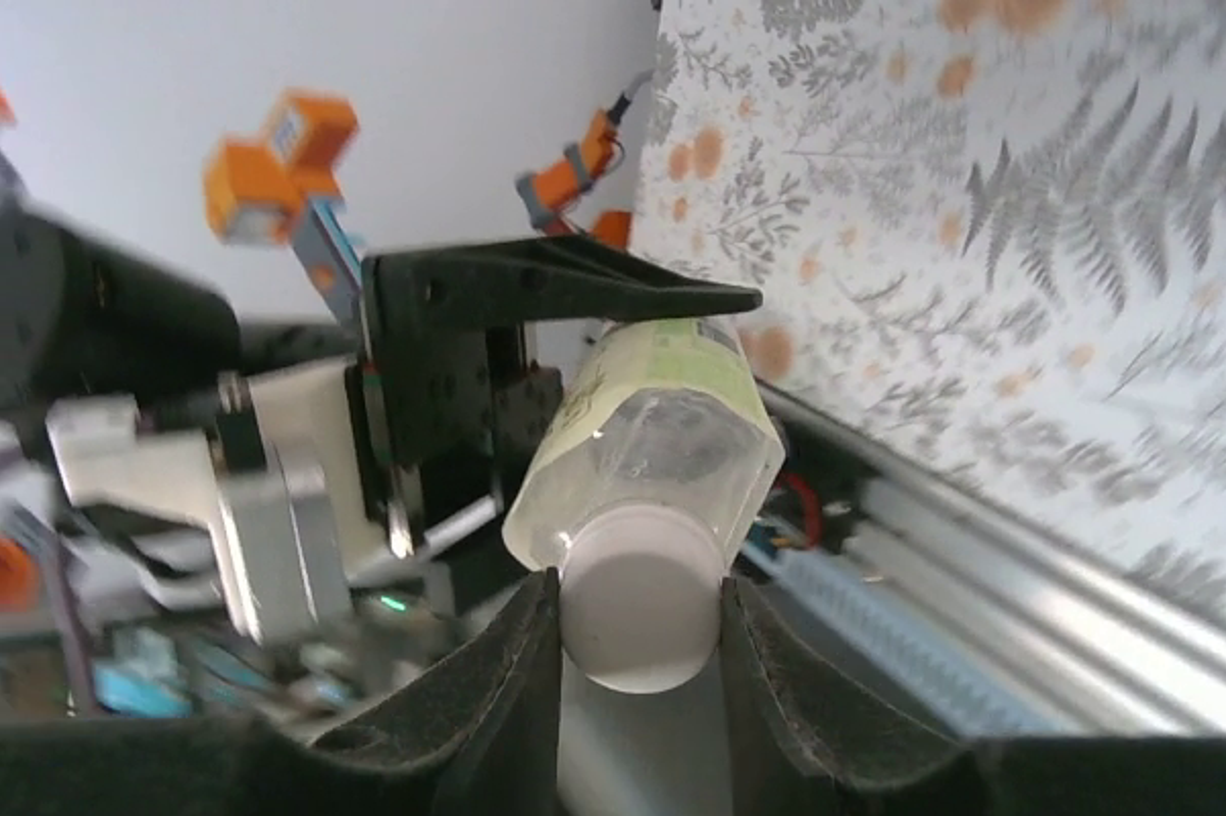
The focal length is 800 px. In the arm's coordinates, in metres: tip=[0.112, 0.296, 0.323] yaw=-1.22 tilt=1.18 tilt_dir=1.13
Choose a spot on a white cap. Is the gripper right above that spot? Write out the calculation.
White cap: pixel (643, 570)
Going straight down, the gripper lands at: (645, 589)
Offset right in the picture ≈ 0.006 m
Offset up in the picture ≈ 0.005 m
Picture right, in the arm's axes = (cos(yaw), sin(yaw)) = (cos(-1.22), sin(-1.22)) = (0.344, -0.939)
Picture up, in the arm's axes = (-sin(yaw), cos(yaw)) = (0.939, 0.344)
Move = offset right × picture right + offset up × picture up = 0.006 × (0.344, -0.939) + 0.005 × (0.939, 0.344) = (0.007, -0.004) m
Target = tip + move = (0.112, 0.296) + (0.007, -0.004) = (0.119, 0.292) m
Length of the move = √(0.007² + (-0.004)²) = 0.008 m
Lined up (within 0.02 m)? 0.008 < 0.02, so yes
